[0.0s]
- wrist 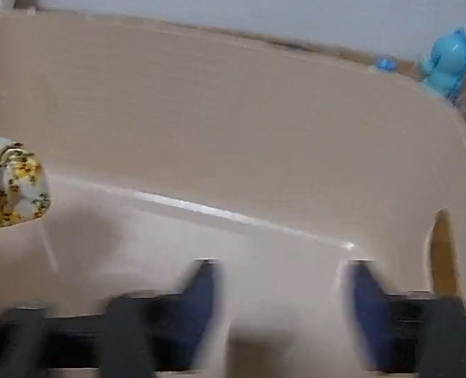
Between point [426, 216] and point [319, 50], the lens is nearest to point [426, 216].
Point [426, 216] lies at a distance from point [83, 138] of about 21.7 centimeters.
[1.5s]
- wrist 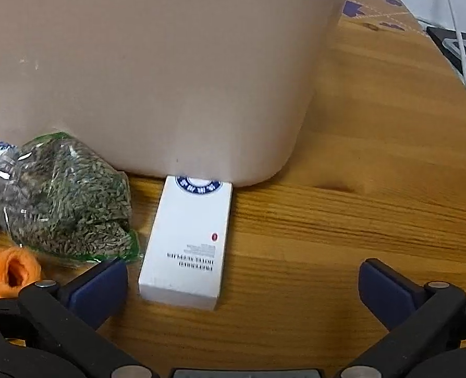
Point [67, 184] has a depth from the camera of 15.0 centimeters.
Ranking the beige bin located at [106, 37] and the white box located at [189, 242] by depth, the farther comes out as the white box.
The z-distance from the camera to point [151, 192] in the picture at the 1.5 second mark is 19.5 centimeters.
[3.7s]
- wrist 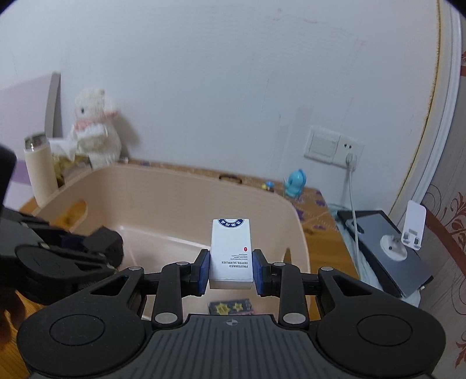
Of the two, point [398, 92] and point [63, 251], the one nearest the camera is point [63, 251].
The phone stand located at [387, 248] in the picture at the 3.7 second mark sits 46.4 centimeters from the camera.
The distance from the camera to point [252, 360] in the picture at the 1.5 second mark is 14.3 centimeters.
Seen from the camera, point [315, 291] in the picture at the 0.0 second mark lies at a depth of 30.0 centimeters.
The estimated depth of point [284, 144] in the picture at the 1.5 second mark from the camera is 18.1 centimeters.
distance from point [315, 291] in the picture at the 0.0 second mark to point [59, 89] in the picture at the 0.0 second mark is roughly 19.9 centimeters
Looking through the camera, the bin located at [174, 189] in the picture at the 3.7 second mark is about 30.9 centimeters away.
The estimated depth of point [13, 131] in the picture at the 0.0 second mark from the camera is 33.7 centimeters.
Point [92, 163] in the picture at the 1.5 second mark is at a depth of 16.1 centimeters.
